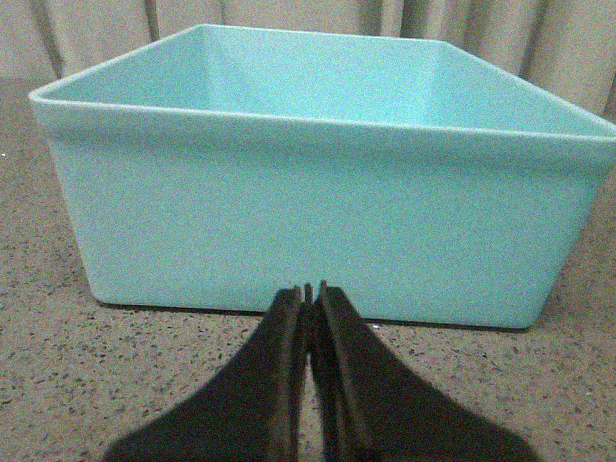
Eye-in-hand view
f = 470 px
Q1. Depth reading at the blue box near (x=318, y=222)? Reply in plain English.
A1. Around 202 millimetres.

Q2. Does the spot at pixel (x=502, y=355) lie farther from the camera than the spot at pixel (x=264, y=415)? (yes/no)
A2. yes

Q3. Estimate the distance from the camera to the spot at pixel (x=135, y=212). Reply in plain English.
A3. The camera is 202 millimetres from the spot at pixel (x=135, y=212).

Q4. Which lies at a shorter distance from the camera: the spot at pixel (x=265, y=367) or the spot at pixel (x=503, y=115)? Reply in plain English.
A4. The spot at pixel (x=265, y=367) is the nearer one.

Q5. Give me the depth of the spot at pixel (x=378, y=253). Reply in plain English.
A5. I'd say 209 millimetres.

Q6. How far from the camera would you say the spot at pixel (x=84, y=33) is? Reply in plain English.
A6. It's about 633 millimetres away.

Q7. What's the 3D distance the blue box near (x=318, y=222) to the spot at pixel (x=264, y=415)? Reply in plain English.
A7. Approximately 140 millimetres.

